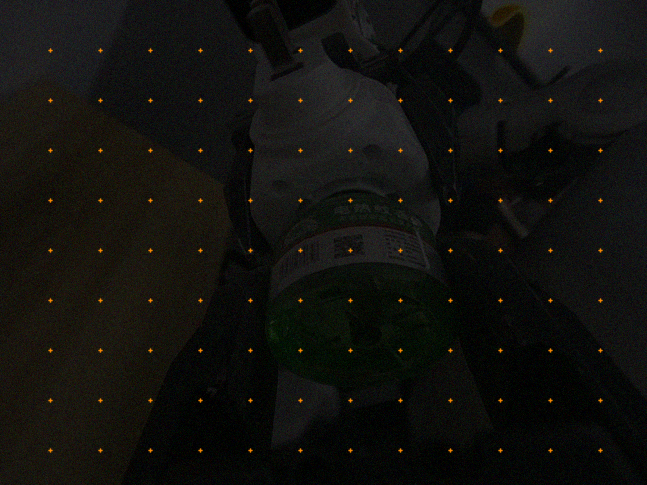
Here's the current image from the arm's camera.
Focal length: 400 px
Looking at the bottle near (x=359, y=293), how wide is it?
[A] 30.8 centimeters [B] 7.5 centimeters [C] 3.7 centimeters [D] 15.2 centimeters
[C]
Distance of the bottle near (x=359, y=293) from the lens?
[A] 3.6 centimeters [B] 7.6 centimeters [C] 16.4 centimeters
[B]
